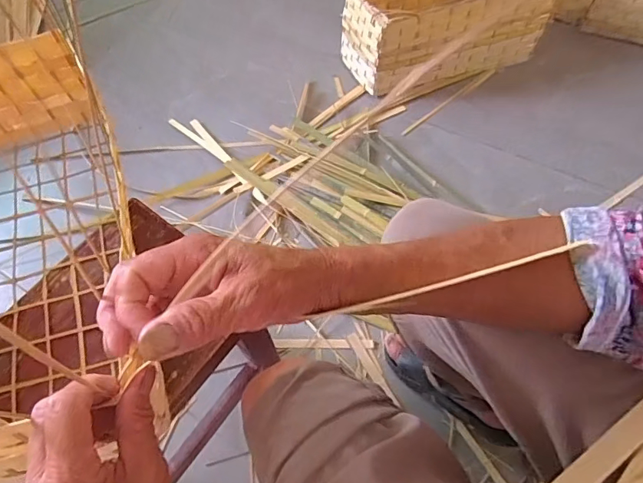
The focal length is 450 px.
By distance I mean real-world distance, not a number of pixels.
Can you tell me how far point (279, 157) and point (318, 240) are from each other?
0.739 feet

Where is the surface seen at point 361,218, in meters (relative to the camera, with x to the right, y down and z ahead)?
(0.075, -0.049, 0.925)

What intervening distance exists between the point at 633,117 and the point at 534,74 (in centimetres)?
23.3

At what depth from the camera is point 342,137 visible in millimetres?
1048

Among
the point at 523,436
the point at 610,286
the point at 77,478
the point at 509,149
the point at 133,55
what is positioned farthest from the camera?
the point at 133,55

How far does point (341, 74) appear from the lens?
1193 mm

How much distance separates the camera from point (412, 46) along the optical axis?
1.046 meters

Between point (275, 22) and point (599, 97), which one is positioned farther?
point (275, 22)

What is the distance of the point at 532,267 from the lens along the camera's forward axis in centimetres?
30.2

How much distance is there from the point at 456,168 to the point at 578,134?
287 millimetres

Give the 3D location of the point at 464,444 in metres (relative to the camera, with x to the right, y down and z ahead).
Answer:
(0.219, 0.317, 0.770)

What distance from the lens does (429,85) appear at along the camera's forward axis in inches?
45.25

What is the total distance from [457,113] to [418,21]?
23.3cm

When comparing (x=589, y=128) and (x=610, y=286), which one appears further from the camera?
(x=589, y=128)

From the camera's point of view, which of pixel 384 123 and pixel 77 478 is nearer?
pixel 77 478

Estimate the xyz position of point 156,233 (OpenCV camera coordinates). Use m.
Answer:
(-0.195, -0.011, 0.517)

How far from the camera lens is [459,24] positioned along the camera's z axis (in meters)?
1.039

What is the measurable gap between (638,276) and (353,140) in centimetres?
79.5

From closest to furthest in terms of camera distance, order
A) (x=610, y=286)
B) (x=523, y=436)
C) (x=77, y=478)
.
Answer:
(x=77, y=478) → (x=610, y=286) → (x=523, y=436)

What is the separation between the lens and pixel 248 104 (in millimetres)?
1141

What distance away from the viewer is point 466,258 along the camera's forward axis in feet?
1.016

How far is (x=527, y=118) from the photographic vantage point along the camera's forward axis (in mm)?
1107

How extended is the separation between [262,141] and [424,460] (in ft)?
2.655
